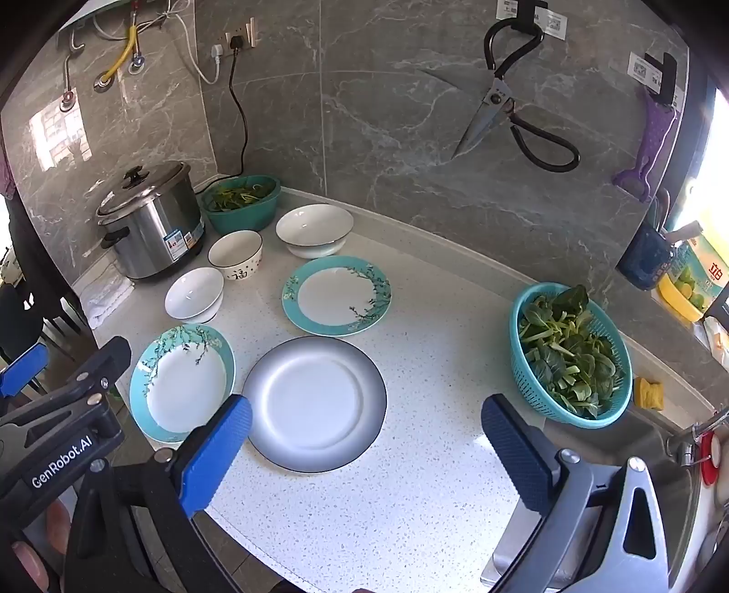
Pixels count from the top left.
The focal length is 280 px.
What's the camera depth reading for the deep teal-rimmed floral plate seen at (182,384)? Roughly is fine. approximately 13 in
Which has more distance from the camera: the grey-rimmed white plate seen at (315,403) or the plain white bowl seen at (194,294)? the plain white bowl
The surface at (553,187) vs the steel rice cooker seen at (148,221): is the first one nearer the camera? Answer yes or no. yes
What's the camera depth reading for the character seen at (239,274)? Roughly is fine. approximately 18 in
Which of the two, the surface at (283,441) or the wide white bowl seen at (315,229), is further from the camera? the wide white bowl seen at (315,229)
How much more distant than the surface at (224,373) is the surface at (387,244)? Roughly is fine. approximately 7 in
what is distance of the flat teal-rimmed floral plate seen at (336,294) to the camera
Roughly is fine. approximately 18 in
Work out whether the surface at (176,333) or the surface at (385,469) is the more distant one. the surface at (176,333)
